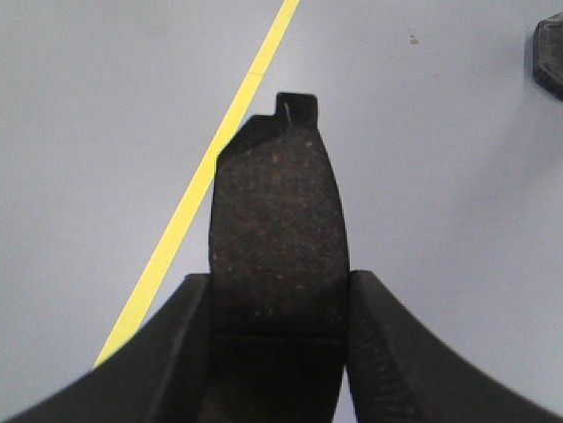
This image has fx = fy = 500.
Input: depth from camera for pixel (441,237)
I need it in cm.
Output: Approximately 120.9cm.
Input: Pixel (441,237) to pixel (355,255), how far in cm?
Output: Approximately 21.6cm.
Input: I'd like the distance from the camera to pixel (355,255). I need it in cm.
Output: Approximately 119.1cm.
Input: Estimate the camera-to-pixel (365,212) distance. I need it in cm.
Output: Approximately 125.9cm.
